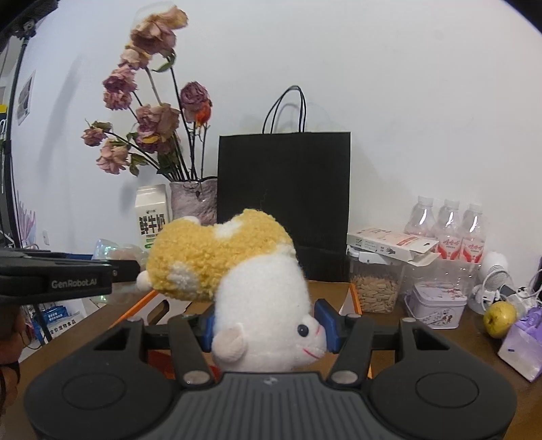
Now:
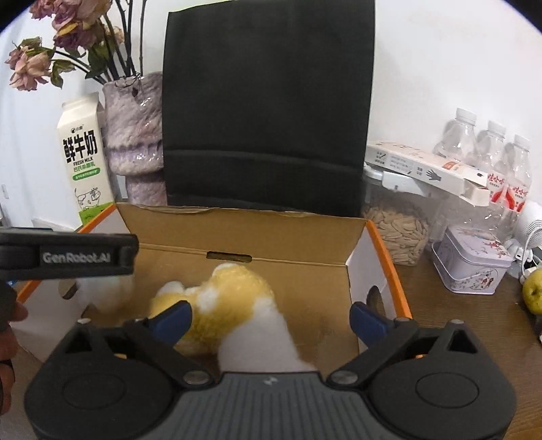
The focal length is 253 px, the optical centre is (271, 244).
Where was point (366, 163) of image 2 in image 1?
[350, 246]
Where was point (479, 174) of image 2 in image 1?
[427, 244]
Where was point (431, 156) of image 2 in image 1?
[393, 237]
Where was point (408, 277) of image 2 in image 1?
[384, 320]
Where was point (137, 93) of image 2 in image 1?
[199, 194]
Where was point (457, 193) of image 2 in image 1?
[406, 260]
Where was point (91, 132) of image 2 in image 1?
[162, 215]
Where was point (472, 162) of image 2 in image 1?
[435, 232]
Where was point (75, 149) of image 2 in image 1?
[149, 225]
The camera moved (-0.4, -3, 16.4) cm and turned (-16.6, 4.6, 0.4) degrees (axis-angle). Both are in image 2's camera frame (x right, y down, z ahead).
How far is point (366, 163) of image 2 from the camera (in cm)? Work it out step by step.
Same point in image 1: (350, 246)
Lens distortion: too large to triangulate
Estimated depth ≈ 26.1 cm
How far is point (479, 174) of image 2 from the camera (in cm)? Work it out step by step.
Same point in image 1: (427, 244)
Lens distortion: too large to triangulate
Estimated depth ≈ 20.3 cm
